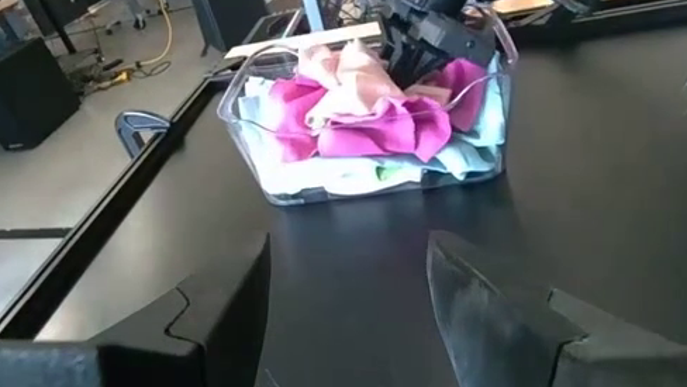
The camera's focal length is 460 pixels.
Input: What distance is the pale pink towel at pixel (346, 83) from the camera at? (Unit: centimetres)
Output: 37.2 centimetres
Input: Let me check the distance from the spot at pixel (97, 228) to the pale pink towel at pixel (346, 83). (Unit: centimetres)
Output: 32.0 centimetres
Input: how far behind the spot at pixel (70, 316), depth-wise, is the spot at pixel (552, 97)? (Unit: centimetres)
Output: 9.6 centimetres
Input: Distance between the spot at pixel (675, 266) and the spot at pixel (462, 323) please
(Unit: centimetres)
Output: 29.3 centimetres
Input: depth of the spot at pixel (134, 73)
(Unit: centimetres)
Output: 373.4 centimetres
